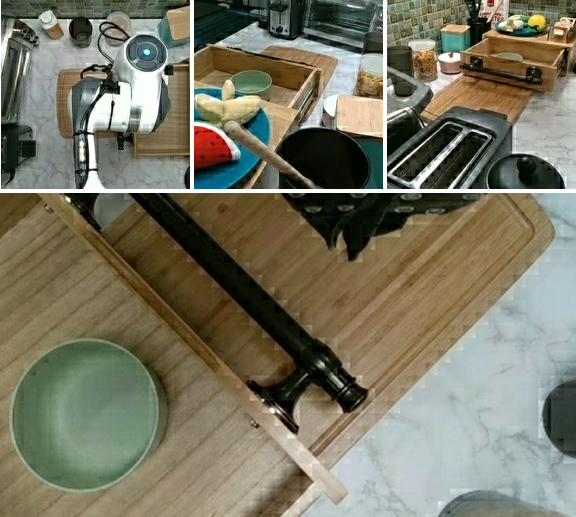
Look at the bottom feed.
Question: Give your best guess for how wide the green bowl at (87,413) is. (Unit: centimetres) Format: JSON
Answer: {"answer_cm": 11.5}

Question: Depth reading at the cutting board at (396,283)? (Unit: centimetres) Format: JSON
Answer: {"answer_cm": 43.5}

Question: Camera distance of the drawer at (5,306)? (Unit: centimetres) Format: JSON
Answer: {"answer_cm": 42.8}

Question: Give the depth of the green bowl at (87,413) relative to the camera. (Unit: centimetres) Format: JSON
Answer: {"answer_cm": 40.4}

